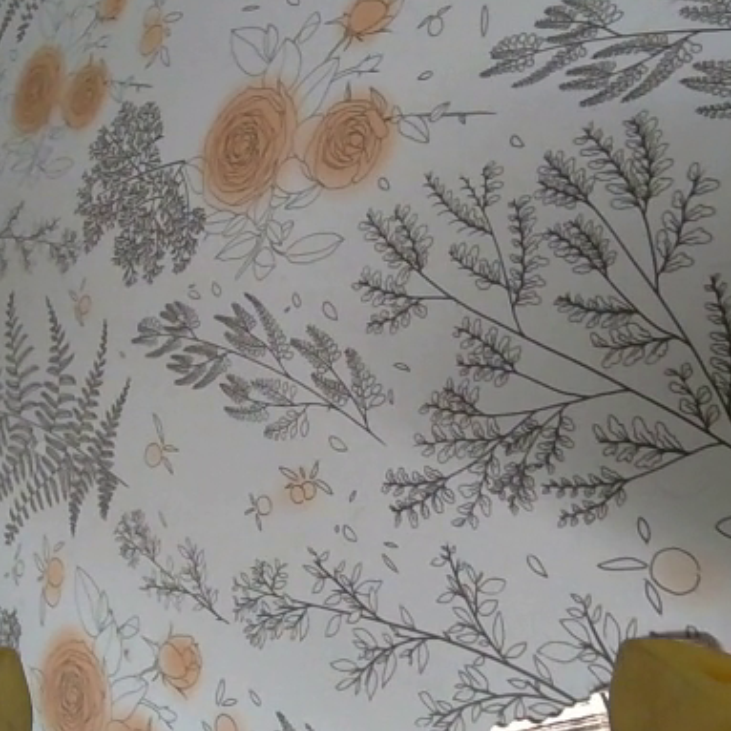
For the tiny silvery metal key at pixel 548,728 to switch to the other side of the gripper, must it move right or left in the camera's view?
left
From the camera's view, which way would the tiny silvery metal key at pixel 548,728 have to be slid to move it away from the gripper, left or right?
right
